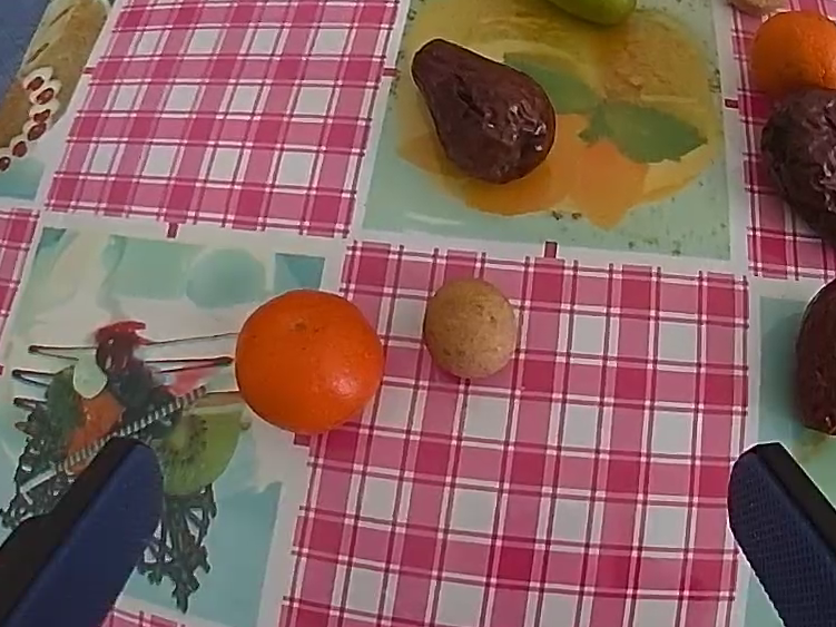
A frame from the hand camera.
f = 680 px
**Question:** Before I do anything, I need to know how wide the small tan fruit at (468, 325) is.
A. 1.4 inches
B. 0.9 inches
**Answer:** B

**Question:** How much is the width of the orange at (306, 351)?
A. 1.5 inches
B. 0.8 inches
**Answer:** A

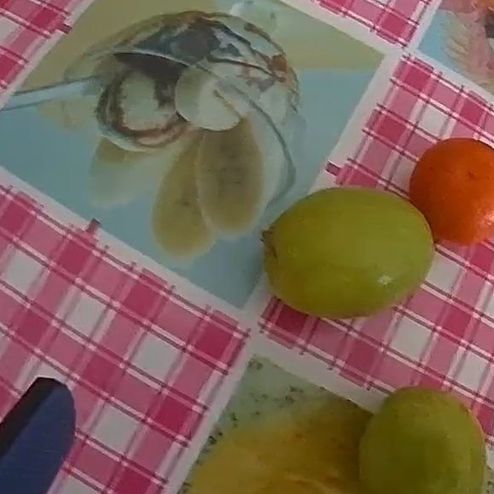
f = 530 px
**Question:** Before I do anything, I need to know how wide the green pear-like fruit at (347, 251) is.
A. 3.8 inches
B. 1.9 inches
**Answer:** B

